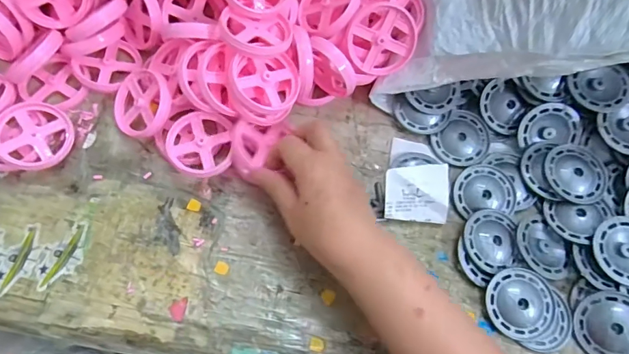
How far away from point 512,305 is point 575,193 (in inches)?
4.90

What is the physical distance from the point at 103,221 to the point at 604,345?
1.432 ft

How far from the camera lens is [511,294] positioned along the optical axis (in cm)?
37.5

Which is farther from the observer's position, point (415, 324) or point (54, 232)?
point (54, 232)

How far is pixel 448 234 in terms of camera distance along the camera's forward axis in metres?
0.40

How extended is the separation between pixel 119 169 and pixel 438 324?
301mm

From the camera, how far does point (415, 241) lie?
0.39m

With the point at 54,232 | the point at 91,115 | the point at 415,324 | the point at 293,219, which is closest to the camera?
the point at 415,324

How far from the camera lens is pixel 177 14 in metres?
0.42

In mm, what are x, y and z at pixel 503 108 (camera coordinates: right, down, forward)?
(188, -69, 438)

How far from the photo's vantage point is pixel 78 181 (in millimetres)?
383

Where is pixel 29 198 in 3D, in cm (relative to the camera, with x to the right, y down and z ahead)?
(-25.7, 1.9, 37.3)

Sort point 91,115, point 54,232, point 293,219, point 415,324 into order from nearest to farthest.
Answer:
point 415,324, point 293,219, point 54,232, point 91,115

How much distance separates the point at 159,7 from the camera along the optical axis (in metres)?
0.41

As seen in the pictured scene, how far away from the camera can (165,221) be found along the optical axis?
14.93 inches

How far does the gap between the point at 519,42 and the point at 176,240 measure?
35.2 cm

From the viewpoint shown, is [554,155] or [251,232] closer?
[251,232]

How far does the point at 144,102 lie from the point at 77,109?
7.9cm

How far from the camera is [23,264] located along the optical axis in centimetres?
35.1

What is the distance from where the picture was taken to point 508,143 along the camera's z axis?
17.45 inches

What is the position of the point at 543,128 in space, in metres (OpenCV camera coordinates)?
(0.222, -0.048, 0.430)

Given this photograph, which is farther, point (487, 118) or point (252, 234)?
point (487, 118)

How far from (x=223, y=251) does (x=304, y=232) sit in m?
0.09
